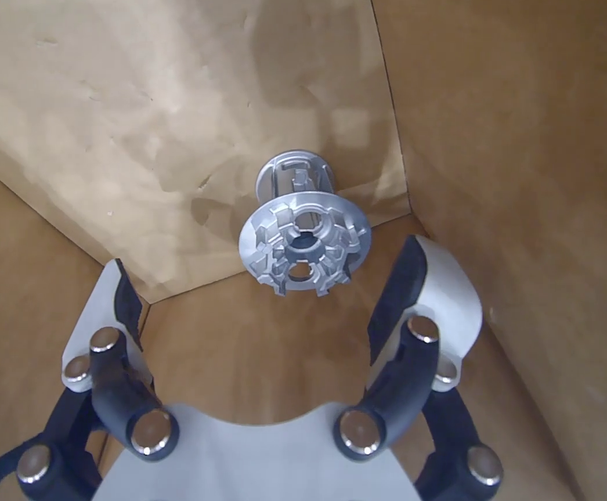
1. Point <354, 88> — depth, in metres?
0.131
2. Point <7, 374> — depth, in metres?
0.125
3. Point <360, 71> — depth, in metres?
0.126
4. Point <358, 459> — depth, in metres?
0.056
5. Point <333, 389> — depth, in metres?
0.143
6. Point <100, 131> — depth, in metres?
0.129
